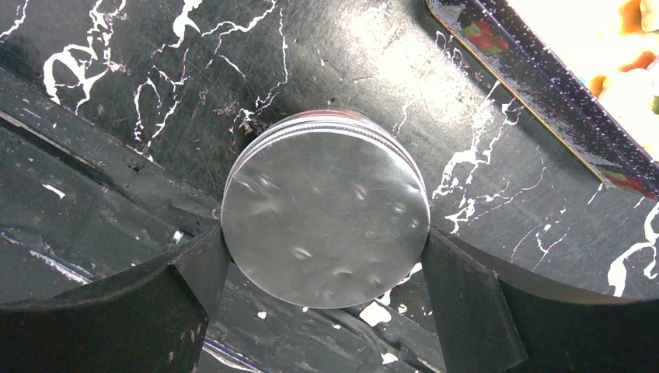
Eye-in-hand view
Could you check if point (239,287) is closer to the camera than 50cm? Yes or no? yes
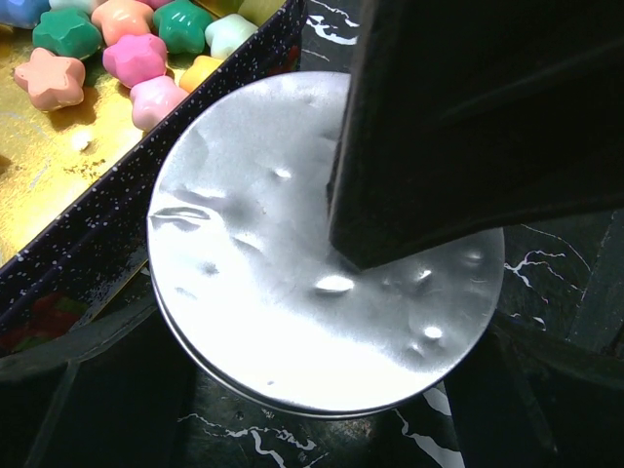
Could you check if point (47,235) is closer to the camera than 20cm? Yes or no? yes
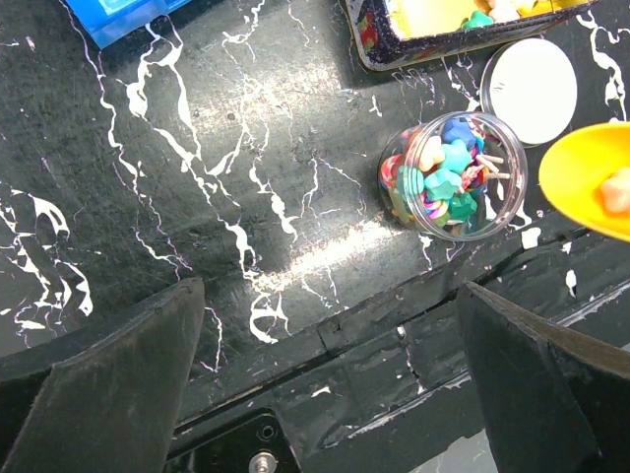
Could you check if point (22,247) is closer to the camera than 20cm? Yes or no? no
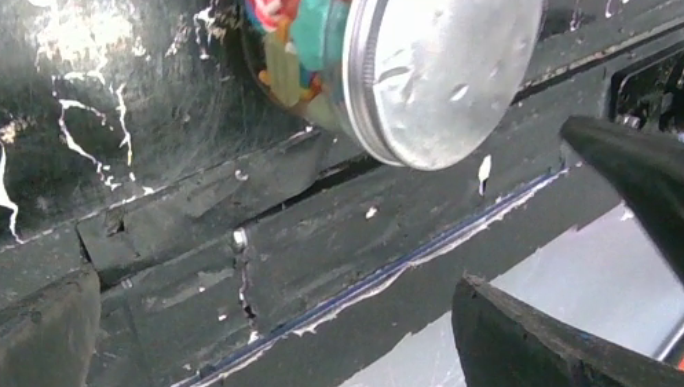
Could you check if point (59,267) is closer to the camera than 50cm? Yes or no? yes
